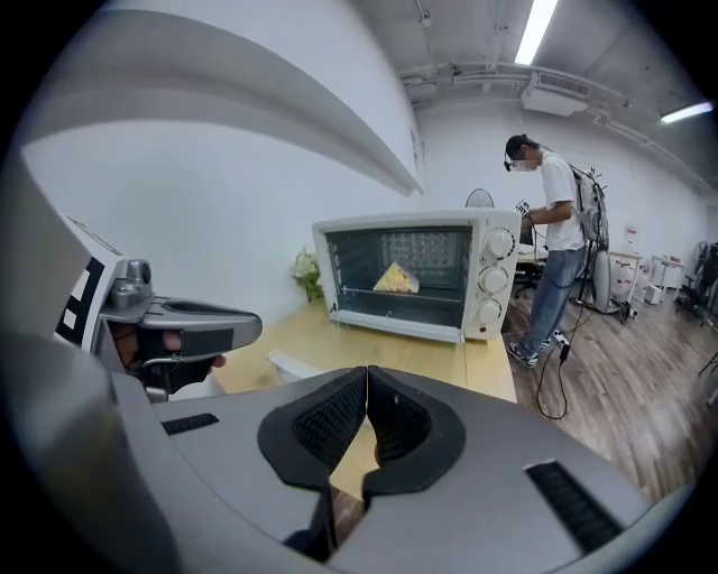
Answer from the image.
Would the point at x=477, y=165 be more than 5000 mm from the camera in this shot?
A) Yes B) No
B
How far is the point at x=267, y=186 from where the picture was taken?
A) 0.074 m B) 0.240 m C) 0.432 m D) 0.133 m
C
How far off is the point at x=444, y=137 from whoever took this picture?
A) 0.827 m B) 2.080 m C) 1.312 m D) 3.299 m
B
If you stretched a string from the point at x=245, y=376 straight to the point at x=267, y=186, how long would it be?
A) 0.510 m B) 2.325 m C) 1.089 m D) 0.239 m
A
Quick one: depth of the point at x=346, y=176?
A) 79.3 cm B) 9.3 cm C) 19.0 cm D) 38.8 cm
A
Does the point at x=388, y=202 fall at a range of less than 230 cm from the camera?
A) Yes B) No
A
